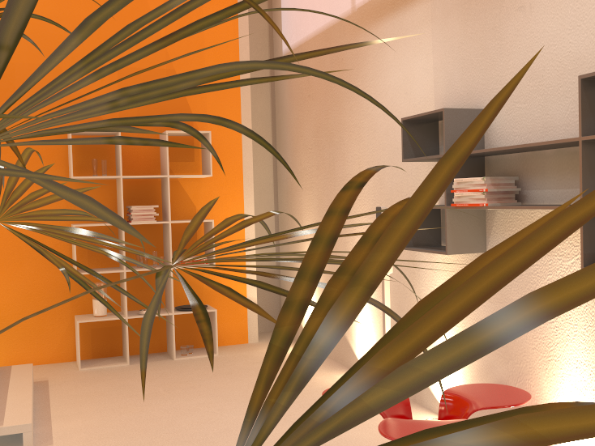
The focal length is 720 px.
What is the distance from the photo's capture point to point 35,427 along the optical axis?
4530 millimetres

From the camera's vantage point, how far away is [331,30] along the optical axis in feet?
19.3

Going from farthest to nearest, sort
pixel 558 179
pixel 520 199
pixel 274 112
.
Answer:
pixel 274 112
pixel 520 199
pixel 558 179

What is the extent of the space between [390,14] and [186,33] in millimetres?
4263

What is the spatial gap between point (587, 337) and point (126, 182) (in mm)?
4460

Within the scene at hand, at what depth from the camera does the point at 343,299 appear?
72 centimetres

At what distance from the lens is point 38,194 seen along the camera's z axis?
89.7 inches

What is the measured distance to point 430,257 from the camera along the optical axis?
4.50 metres

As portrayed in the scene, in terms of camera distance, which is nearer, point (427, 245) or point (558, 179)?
point (558, 179)

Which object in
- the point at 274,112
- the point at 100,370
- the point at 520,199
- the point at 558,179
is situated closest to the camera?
the point at 558,179

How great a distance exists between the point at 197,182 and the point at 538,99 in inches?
154

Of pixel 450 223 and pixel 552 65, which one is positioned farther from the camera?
pixel 450 223

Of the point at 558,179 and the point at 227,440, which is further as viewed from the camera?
the point at 227,440

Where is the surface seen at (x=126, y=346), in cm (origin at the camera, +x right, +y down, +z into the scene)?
(-145, 106, 617)

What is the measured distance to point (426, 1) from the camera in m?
4.43

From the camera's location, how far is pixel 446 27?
423cm

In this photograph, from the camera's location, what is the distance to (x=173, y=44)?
21.8 feet

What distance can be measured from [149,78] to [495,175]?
3.81 m

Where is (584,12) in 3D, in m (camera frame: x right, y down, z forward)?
(1.27, -0.94, 3.16)

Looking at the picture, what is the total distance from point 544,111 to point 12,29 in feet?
10.1

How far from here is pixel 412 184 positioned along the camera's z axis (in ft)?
15.4

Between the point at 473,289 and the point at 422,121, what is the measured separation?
147 inches

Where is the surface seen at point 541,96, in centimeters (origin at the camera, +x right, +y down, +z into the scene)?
(118, -61, 344)
